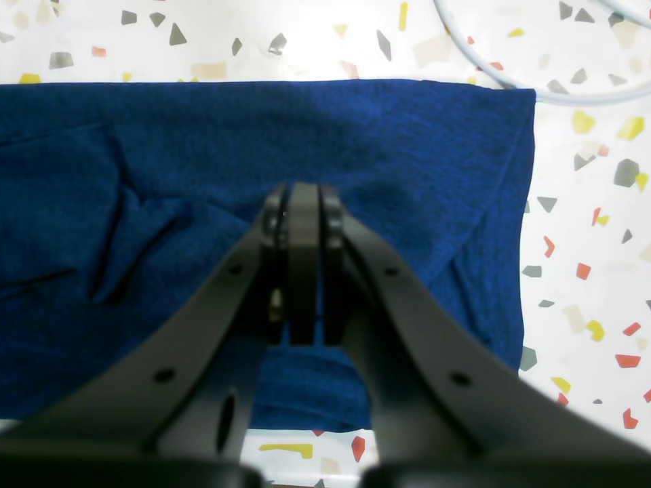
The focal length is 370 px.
* **estimated depth of the point at x=569, y=434:** 49 millimeters
* **estimated depth of the flat t-shirt located at x=45, y=223:** 179 millimeters
* **estimated depth of the point at x=199, y=210:** 184 millimeters
* **estimated depth of the point at x=337, y=372:** 196 millimeters
* **estimated depth of the point at x=154, y=272:** 180 millimeters
* **estimated depth of the point at x=3, y=95:** 174 millimeters
